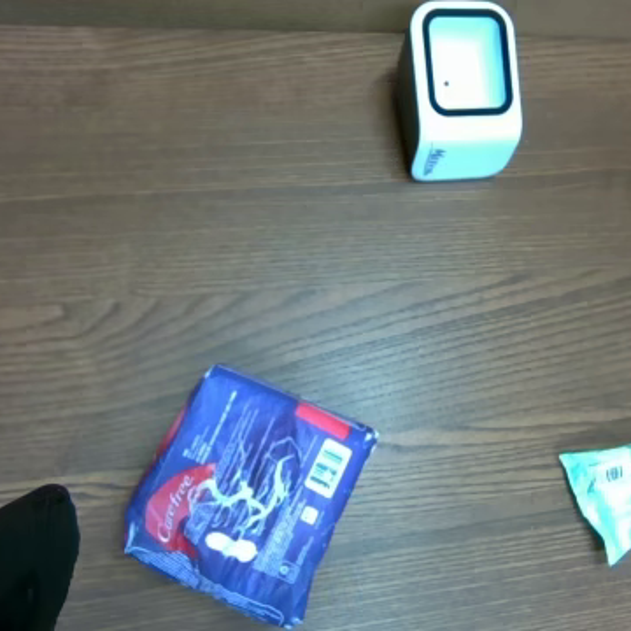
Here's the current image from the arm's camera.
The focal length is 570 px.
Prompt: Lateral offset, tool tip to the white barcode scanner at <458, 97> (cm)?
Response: 7.3 centimetres to the right

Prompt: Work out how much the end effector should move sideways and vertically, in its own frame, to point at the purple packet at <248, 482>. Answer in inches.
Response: 2.8 inches to the left and 6.6 inches down

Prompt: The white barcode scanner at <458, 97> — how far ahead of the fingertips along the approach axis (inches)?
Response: about 16.2 inches

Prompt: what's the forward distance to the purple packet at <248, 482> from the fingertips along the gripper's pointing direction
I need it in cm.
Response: about 19.3 centimetres

